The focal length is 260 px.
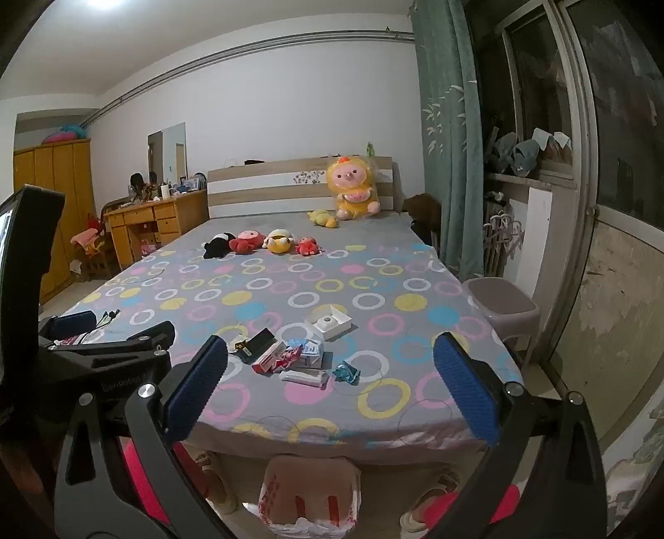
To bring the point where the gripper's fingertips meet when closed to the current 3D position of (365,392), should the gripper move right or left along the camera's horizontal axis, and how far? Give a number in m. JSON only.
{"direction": "right", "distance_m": 0.066}

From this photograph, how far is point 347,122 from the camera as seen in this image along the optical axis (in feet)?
6.63

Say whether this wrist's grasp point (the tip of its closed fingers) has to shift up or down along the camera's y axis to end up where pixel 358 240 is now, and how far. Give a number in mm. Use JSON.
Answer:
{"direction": "up", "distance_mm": 180}

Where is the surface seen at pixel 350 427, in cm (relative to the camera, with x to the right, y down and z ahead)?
(3.2, 29.9, 40.2)

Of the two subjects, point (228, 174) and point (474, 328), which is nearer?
point (474, 328)

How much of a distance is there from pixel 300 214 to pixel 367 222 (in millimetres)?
684

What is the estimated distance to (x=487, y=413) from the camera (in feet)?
0.23

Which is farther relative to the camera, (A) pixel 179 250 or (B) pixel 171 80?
(B) pixel 171 80

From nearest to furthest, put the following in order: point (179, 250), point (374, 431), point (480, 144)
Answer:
point (374, 431) → point (480, 144) → point (179, 250)

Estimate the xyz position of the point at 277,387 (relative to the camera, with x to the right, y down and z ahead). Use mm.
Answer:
(-120, 263, 498)

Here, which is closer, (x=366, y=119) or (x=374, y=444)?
(x=374, y=444)

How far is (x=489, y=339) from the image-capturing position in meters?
0.57

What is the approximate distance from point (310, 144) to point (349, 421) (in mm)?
2219

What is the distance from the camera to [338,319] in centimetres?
72.1

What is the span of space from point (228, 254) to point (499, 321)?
1.34 metres

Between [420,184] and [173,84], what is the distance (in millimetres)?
2899

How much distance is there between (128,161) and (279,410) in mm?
3442

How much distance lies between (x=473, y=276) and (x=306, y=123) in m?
1.87

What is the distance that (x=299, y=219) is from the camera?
201.6 cm

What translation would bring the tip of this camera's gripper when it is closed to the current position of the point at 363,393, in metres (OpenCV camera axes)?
(0.062, 0.225, 0.346)

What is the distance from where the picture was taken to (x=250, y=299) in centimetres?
87.4

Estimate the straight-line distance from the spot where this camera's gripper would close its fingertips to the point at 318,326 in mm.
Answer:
593

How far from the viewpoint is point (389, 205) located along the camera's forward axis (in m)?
2.17

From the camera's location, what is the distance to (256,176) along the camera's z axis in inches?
86.17

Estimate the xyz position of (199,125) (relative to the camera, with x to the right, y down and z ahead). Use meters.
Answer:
(-1.381, -1.455, 2.087)

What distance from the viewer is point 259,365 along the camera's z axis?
0.53m

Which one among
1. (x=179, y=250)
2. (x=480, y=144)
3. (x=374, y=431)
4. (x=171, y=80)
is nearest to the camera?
(x=374, y=431)
